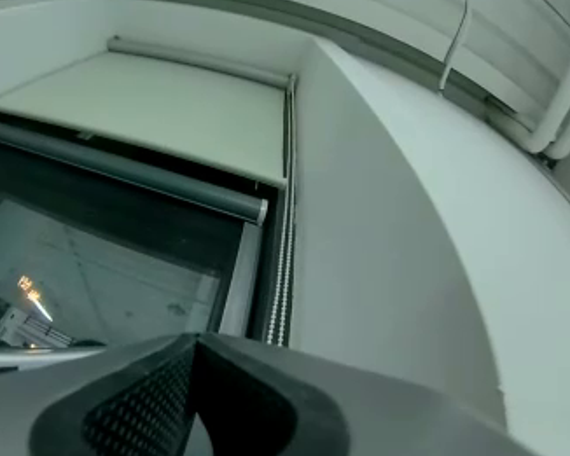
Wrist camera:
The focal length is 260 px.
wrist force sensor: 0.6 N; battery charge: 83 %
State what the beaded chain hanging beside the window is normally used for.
Raising and lowering a blind
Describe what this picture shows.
A tilted view looks up at a dark window with roller blinds and a beaded chain, set in a pale wall, with pipes at the upper right and part of a grey and black gripper along the bottom.
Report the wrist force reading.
The wrist force reading is 0.6 N.
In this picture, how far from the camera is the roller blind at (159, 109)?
544 mm
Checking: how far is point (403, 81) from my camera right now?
1137 mm
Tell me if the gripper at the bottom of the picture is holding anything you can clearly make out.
No, nothing can clearly be made out in the gripper.
